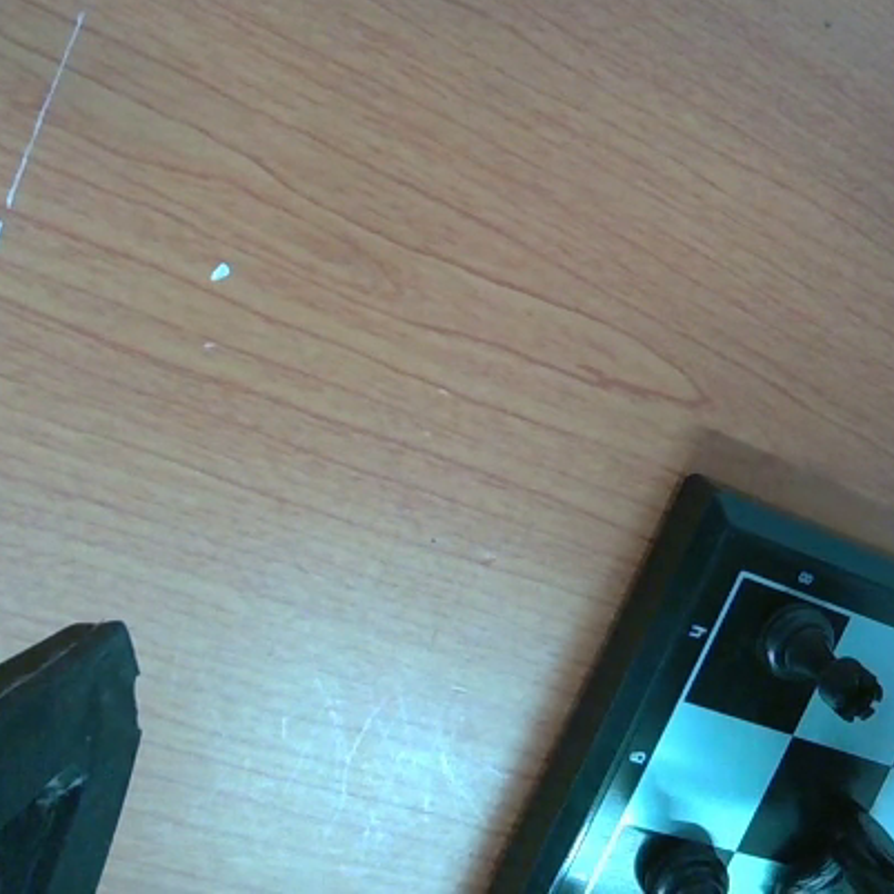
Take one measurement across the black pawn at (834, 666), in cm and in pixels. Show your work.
Actual size ≈ 2.8 cm
Endpoints: (768, 622), (881, 698)
Size in the image = √((881 - 768)² + (698 - 622)²) = 136 px
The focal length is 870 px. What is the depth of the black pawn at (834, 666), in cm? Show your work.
Depth = focal length · actual size / size in the image = 870 · 2.8 / 136 = 17.9 cm
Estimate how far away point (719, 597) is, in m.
0.192
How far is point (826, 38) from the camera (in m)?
0.193
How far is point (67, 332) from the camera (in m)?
0.165
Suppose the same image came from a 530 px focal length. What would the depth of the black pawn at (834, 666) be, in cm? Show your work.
Depth = focal length · actual size / size in the image = 530 · 2.8 / 136 = 10.9 cm
